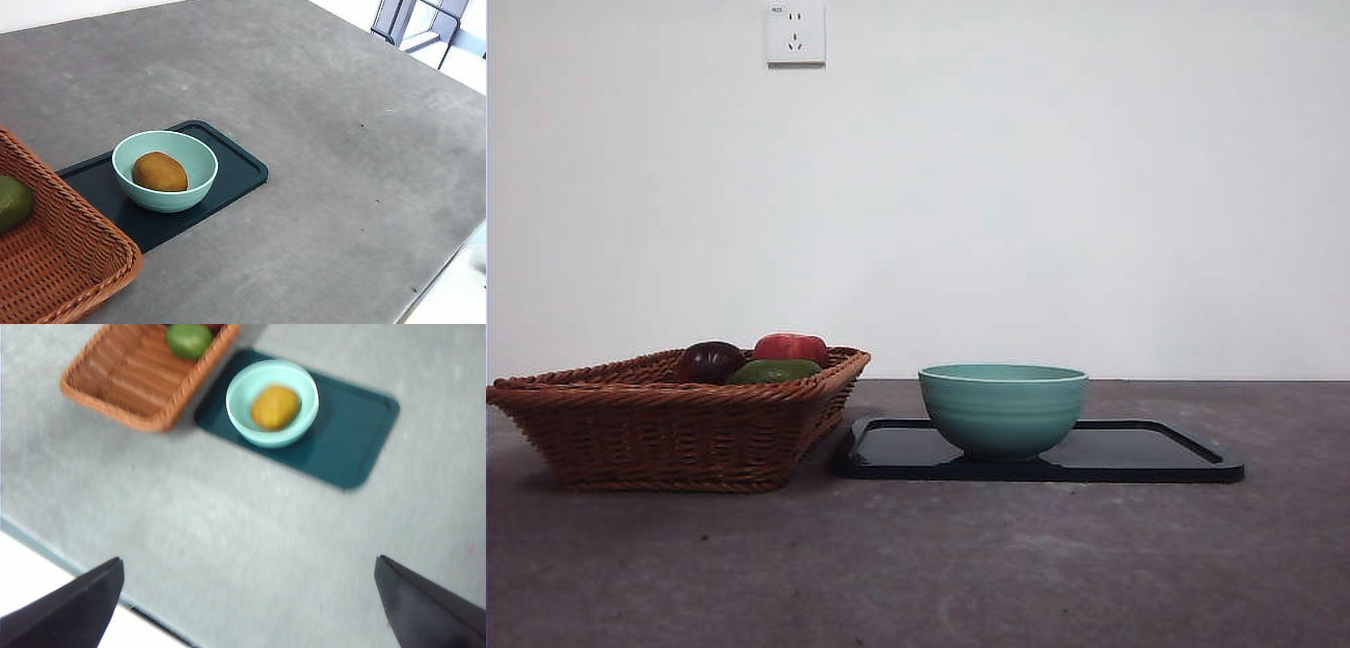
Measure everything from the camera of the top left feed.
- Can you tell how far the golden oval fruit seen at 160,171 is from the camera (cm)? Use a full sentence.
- The z-distance from the camera to the golden oval fruit seen at 160,171 is 55 centimeters.
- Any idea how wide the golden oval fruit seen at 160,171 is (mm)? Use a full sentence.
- To grasp the golden oval fruit seen at 160,171, the gripper must open about 62 millimeters.
